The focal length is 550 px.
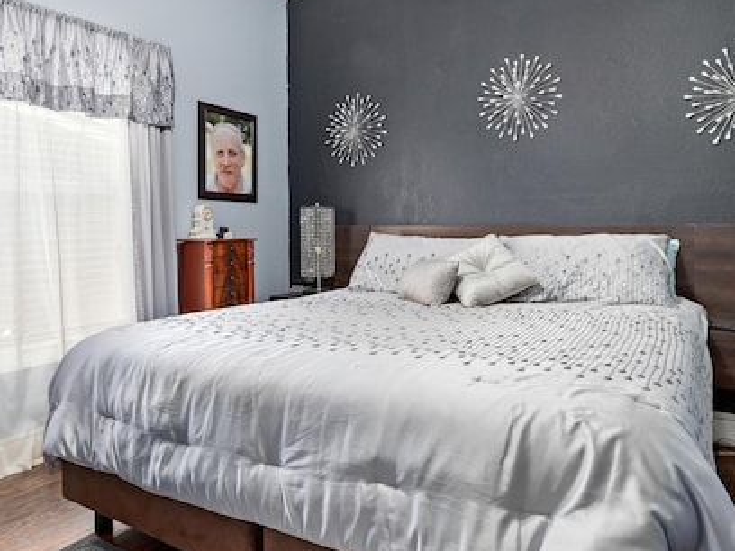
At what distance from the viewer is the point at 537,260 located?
288cm

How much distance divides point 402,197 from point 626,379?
9.02 ft

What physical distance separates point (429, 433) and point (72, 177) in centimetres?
262

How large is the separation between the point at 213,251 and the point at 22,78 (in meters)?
1.34

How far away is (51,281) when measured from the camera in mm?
2952

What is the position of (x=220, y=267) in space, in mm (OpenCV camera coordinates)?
(-929, -58, 3579)

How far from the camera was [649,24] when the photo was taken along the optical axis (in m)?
2.92

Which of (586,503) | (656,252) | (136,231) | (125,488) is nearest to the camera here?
(586,503)

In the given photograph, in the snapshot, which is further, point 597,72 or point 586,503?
point 597,72

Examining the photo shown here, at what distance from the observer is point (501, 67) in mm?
3432

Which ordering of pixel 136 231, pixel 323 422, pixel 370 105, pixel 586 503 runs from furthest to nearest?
1. pixel 370 105
2. pixel 136 231
3. pixel 323 422
4. pixel 586 503

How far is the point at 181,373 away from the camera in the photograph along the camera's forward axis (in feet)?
5.67

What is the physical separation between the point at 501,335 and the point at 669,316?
85 cm

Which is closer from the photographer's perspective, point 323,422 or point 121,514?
point 323,422

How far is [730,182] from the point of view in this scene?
9.02ft

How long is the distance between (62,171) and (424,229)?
2.16m

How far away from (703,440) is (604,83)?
2364 millimetres

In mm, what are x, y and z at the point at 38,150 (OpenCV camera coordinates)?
(-1656, -640, 2867)

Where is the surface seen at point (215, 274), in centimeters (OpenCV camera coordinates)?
(-95, -1, 355)

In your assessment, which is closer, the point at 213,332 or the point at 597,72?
the point at 213,332

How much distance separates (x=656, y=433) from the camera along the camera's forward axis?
1.08m

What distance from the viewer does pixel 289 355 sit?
1.65 m

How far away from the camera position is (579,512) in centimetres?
109
